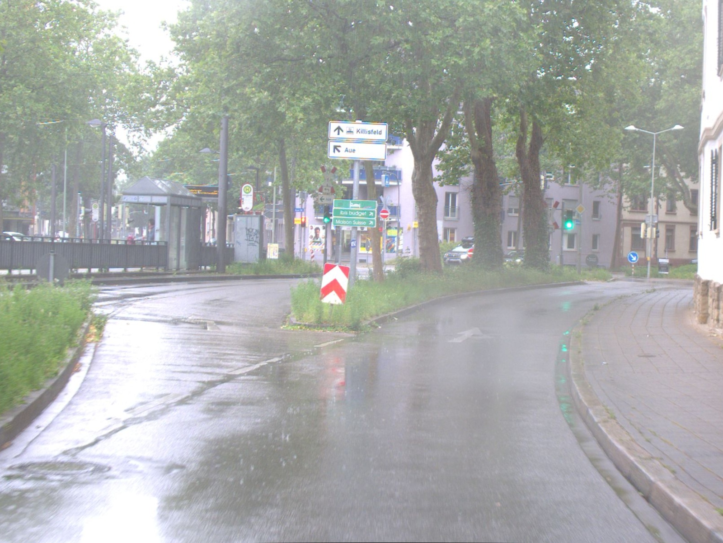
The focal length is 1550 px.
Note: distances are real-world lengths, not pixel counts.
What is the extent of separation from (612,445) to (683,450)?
1478 millimetres

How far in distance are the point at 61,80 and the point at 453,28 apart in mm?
41890

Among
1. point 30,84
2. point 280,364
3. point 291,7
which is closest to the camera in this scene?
point 280,364

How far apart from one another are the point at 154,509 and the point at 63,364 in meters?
7.15

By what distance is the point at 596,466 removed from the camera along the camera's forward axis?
11.3m

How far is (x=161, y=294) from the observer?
37.0m

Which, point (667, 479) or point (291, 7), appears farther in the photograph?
point (291, 7)

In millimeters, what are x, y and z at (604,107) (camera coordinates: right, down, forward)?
(10620, -7123, 67451)

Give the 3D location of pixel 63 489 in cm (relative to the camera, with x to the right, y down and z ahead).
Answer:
(-184, 133, 957)

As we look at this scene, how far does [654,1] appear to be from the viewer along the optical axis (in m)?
58.3

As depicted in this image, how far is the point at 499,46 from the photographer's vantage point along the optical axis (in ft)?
125

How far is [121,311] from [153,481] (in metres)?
14.3

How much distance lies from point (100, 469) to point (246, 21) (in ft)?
111

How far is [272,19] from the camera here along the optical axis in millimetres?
37978

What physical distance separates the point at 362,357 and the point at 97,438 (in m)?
18.5

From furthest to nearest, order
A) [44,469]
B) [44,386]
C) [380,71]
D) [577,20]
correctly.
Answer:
[577,20]
[380,71]
[44,386]
[44,469]

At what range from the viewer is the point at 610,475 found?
10.7m

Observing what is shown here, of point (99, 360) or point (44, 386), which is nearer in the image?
point (44, 386)

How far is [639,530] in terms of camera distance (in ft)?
28.1

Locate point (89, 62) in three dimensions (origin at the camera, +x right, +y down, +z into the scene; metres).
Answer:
(-14.04, -10.71, 79.93)

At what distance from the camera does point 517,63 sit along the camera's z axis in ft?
137

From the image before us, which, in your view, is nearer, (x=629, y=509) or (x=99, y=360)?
(x=629, y=509)

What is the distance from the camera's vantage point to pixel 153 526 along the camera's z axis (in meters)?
8.24
